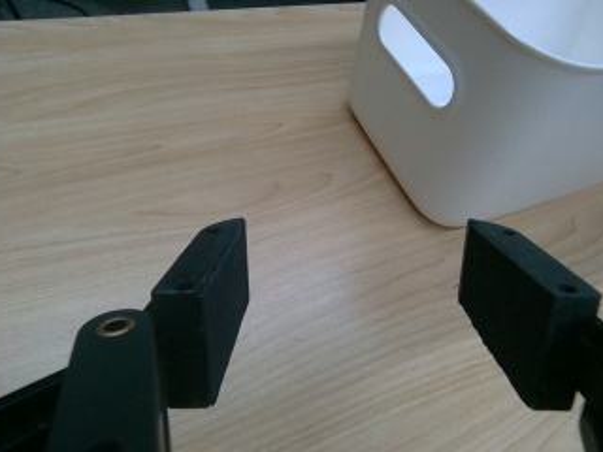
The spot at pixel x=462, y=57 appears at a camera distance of 214 millimetres.
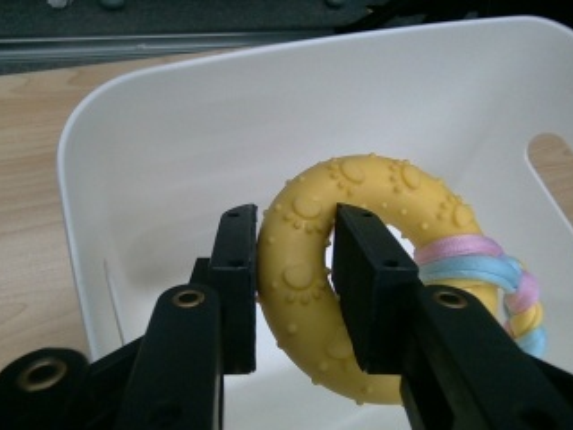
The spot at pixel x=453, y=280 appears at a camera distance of 97 millimetres.
